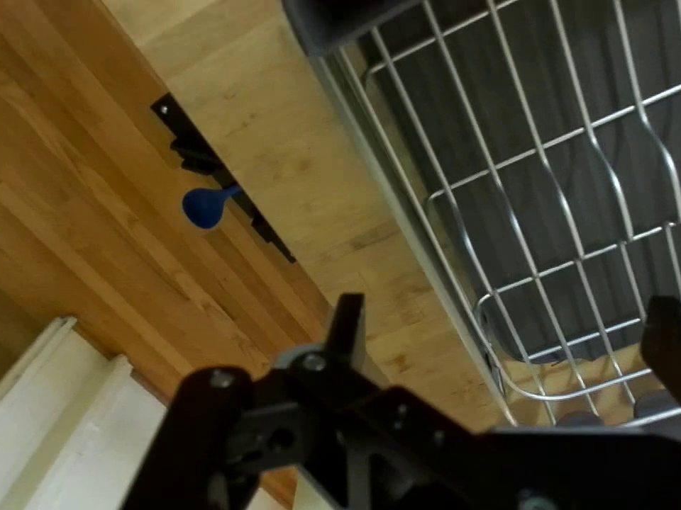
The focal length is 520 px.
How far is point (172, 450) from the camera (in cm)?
8.8
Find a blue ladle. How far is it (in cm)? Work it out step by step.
Position in the image: (203, 200)
Edges: (210, 189), (214, 226)
Size in pixels = √((214 − 210)² + (226 − 189)²) = 37 px
Real size ≈ 7.5 cm
Distance = focal length × real size ÷ size in pixels = 520 × 7.5 ÷ 37 = 105.4 cm
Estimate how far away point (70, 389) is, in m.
1.487
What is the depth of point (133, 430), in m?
1.557
